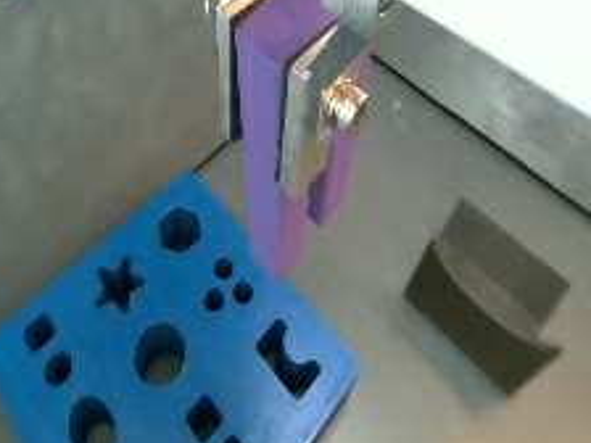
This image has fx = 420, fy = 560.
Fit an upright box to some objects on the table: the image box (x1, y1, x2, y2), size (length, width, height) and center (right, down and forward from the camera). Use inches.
1. dark gray curved block: [406, 200, 570, 393]; [4.7, 4.3, 2.5]; [7.6, 1.9, 17.1] in

